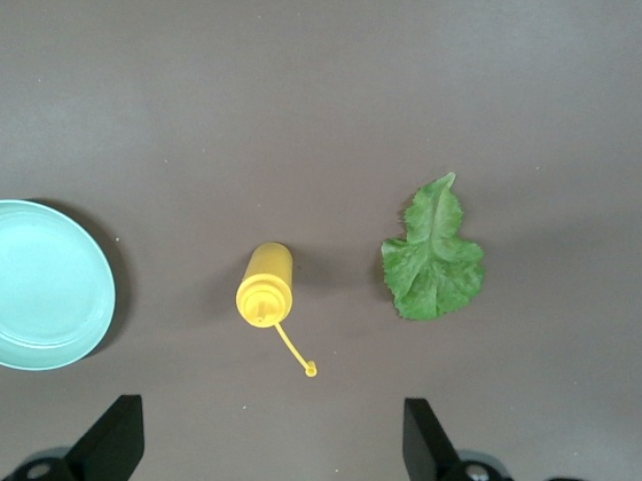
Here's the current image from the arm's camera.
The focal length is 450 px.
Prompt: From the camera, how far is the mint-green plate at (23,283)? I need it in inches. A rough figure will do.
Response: 19 inches

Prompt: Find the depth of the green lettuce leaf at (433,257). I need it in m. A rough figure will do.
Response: 0.51 metres

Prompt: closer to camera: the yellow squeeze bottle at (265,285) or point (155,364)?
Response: The yellow squeeze bottle at (265,285)

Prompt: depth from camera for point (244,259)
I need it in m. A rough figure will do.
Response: 0.51 metres

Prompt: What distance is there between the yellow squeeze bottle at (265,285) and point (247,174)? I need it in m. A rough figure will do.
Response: 0.17 metres

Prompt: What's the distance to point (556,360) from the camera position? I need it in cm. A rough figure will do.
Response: 56 centimetres

